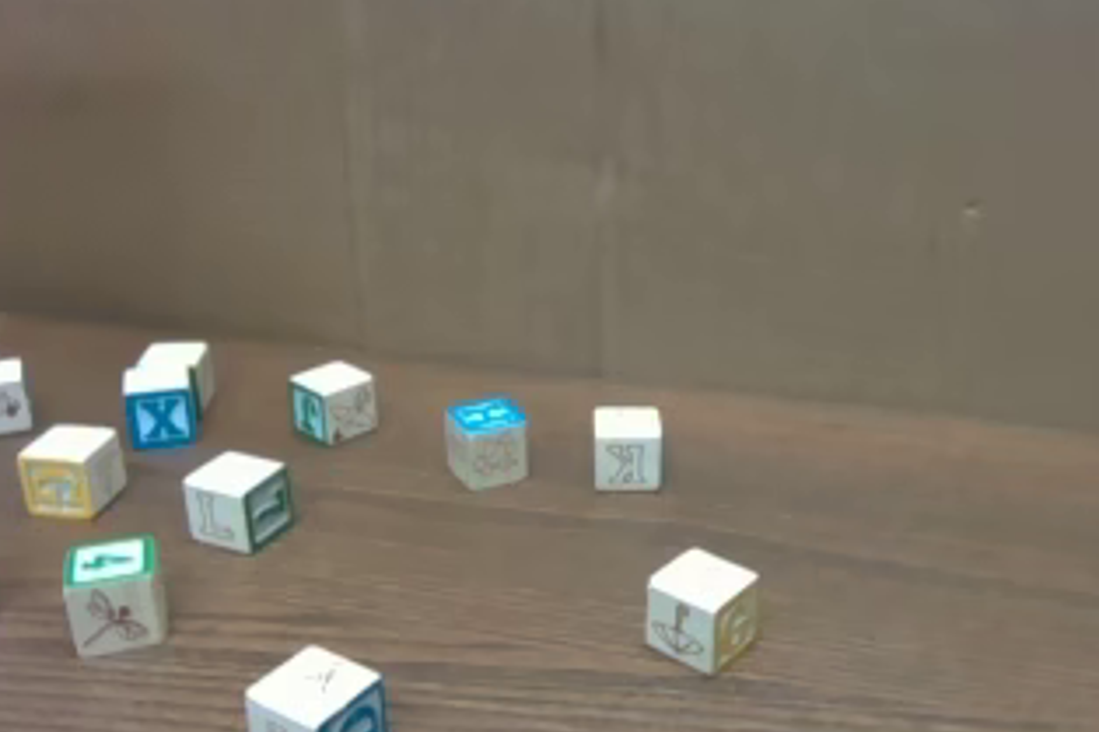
Someone told to hand over the right one of the pale cube at column 68, row 464 and the block at column 316, row 716, as seen in this photo, gives the pale cube at column 68, row 464. Was that wrong?
=> yes
If the block at column 316, row 716 and the white cube at column 698, row 590 are sorted by x with reverse=False, which ends up last, the white cube at column 698, row 590 or the block at column 316, row 716?
=> the white cube
Looking at the front of a transparency of this image, is the pale cube at column 68, row 464 on the right or left of the white cube at column 698, row 590?
=> left
